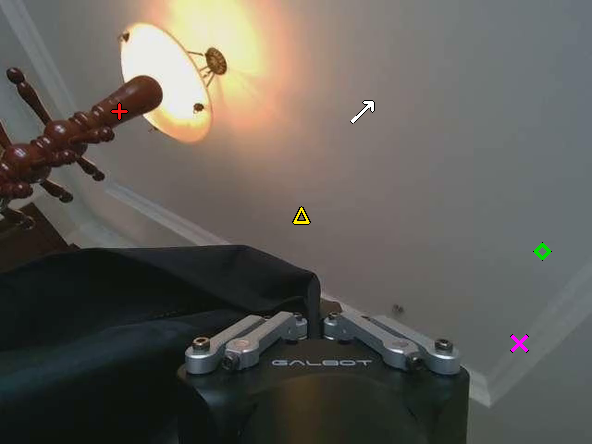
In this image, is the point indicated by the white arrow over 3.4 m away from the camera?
nope
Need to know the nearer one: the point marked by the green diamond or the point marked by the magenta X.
point marked by the green diamond
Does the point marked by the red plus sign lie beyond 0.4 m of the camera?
yep
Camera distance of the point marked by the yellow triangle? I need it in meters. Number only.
2.36
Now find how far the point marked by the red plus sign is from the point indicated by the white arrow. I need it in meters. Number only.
1.06
